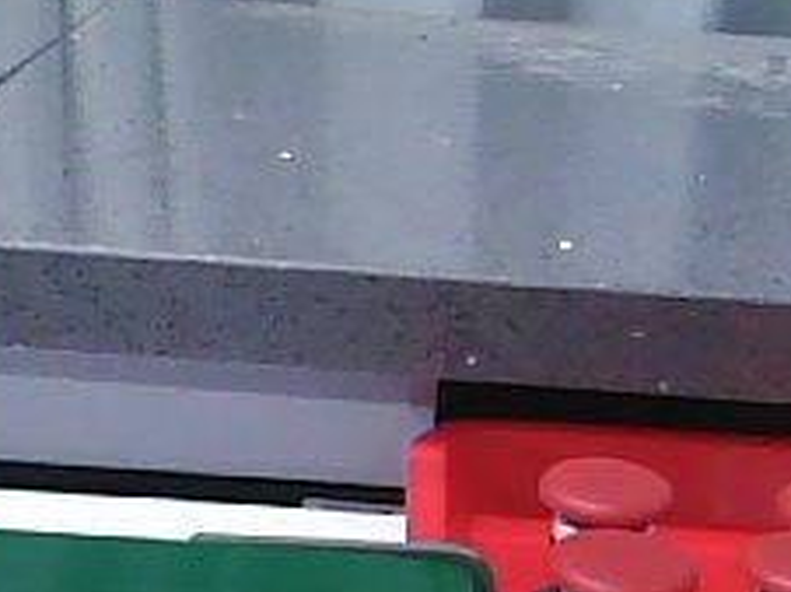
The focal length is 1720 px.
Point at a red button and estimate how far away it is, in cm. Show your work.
Location: (628, 576)
Endpoints: (554, 574), (694, 574)
Span in the image = 694 − 554 = 140 px
Physical span ≈ 3.5 cm
Depth = focal length × physical span / span in the image = 1720 × 3.5 / 140 = 43.0 cm
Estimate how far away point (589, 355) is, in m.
0.602
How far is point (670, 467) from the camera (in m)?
0.627
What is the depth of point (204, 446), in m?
0.637
